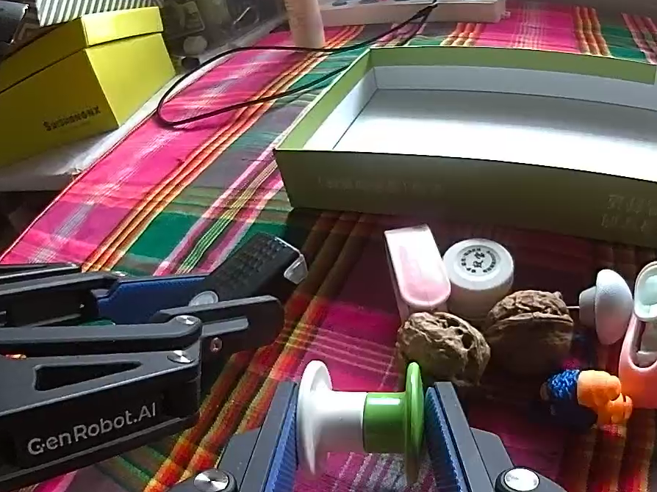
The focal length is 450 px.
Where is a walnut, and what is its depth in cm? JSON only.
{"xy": [442, 344], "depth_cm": 13.1}
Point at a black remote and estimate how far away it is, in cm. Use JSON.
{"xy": [262, 267], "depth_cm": 17.4}
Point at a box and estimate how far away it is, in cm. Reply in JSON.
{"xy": [602, 147], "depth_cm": 22.3}
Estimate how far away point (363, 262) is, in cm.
19.6
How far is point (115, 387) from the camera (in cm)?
8.4
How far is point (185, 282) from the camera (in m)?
0.172
